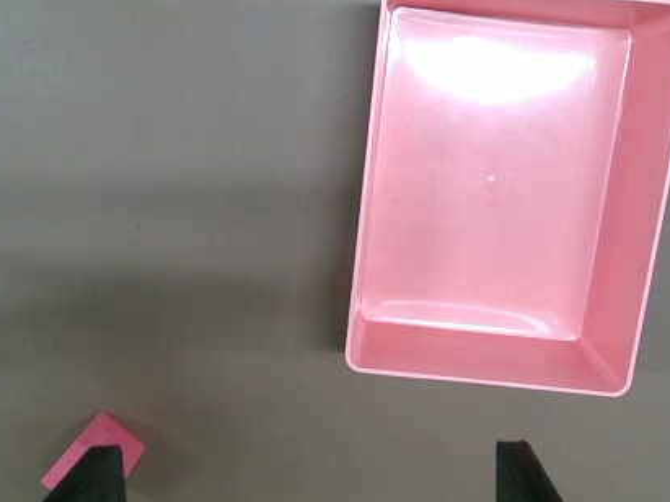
- What is the Euclidean distance between the pink bin at column 512, row 196 and the point at column 447, row 212, in mm? Format: JSON
- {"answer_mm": 64}
- What is the Euclidean distance between the point at column 264, row 196 and the point at column 246, row 168, in mm? Format: JSON
- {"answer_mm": 31}
- What is the Euclidean distance between the point at column 582, row 481 and the point at column 274, row 403, in mm? Format: JSON
- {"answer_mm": 333}
- What is the Euclidean distance between the point at column 462, row 54 and the point at column 577, row 488, in mm? Format: JSON
- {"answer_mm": 462}
- i need the depth for the pink bin at column 512, row 196
[mm] Format: JSON
- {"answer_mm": 594}
- the camera and the point at column 577, row 488 more than 1000 millimeters apart? Format: JSON
- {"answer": false}
- What's the z-distance of the point at column 582, row 481 from the camera, in mm? Format: JSON
- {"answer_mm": 662}
- What is the depth value of the point at column 462, row 54, in mm? Format: JSON
- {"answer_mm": 566}
